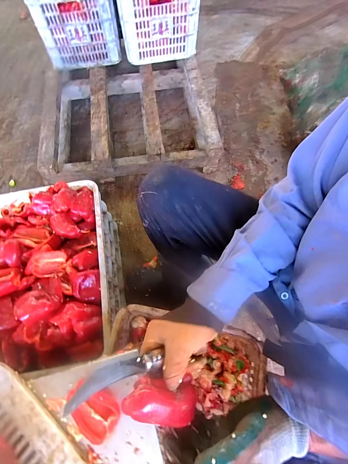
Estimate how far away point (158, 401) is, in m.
0.290
